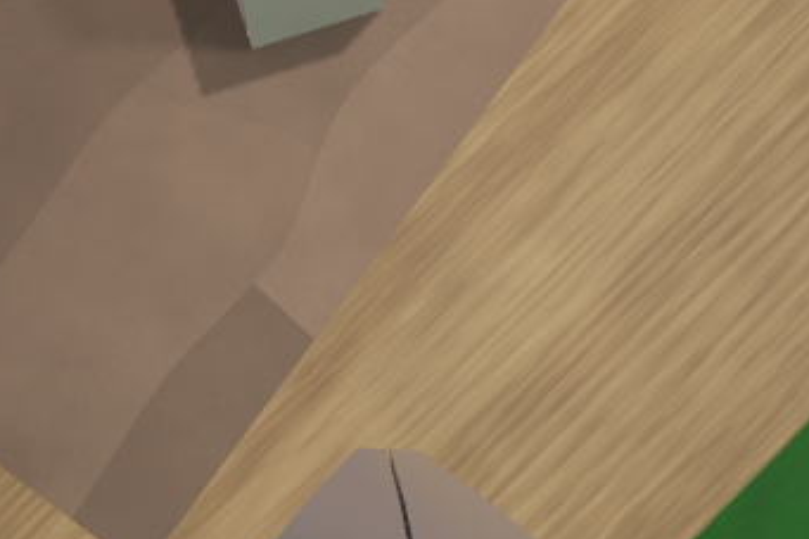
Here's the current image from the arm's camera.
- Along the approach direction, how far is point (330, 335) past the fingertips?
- About 3.8 inches.
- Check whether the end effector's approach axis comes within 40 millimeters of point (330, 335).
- Yes.
